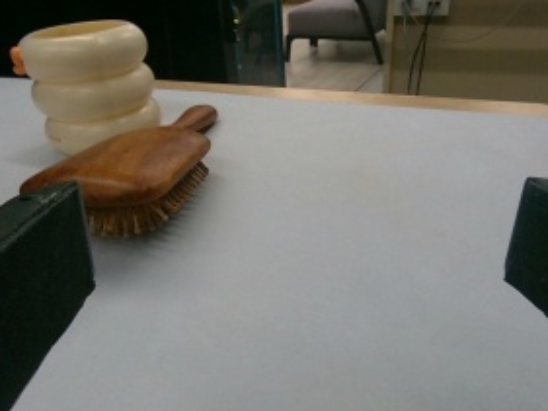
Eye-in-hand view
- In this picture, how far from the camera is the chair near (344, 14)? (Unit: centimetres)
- 337.8 centimetres.
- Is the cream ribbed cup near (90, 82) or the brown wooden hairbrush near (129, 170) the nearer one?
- The brown wooden hairbrush.
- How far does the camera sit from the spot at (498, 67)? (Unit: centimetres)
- 136.4 centimetres.
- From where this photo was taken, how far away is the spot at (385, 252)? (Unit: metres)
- 0.226 metres.
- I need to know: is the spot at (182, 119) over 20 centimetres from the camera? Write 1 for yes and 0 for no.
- 1
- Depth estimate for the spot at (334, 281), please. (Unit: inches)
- 8.3 inches.
